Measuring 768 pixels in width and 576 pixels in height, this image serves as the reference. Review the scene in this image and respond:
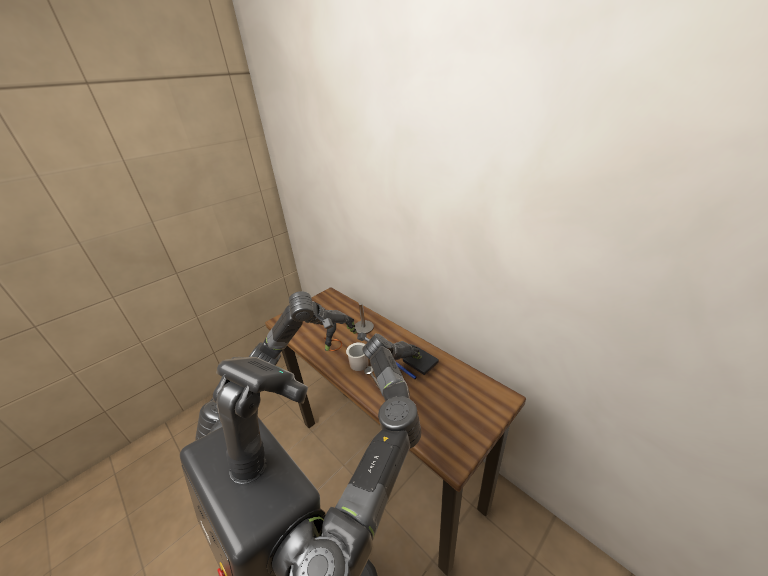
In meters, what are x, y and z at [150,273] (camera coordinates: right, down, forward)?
(-1.229, -0.076, 1.751)

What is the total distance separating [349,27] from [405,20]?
0.267m

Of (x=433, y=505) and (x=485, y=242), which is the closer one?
(x=485, y=242)

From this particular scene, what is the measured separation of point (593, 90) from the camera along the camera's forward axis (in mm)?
775

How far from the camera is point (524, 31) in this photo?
821mm

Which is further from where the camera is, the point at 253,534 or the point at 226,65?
the point at 226,65

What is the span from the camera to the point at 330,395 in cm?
218.9

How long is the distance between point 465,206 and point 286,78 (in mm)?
1092

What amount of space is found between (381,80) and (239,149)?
1.037 meters

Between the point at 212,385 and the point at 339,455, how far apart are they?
103.2cm

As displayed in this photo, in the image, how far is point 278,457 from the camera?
68.7cm

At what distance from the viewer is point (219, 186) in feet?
6.047

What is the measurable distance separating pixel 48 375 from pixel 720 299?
8.393ft

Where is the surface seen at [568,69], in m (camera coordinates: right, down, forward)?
(0.439, -0.520, 0.792)

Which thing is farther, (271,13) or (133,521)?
(133,521)

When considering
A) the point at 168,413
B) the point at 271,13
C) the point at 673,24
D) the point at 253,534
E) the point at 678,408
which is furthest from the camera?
the point at 168,413

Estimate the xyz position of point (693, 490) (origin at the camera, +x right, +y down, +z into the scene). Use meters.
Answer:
(0.944, 0.618, 1.015)

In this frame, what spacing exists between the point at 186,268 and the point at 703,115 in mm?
2137

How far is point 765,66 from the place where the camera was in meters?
0.591

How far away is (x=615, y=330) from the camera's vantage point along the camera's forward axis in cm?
97.6

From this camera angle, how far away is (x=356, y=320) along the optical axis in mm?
1546

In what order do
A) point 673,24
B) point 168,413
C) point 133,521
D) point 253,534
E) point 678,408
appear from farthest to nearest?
point 168,413, point 133,521, point 678,408, point 673,24, point 253,534

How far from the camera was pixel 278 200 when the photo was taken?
6.954ft
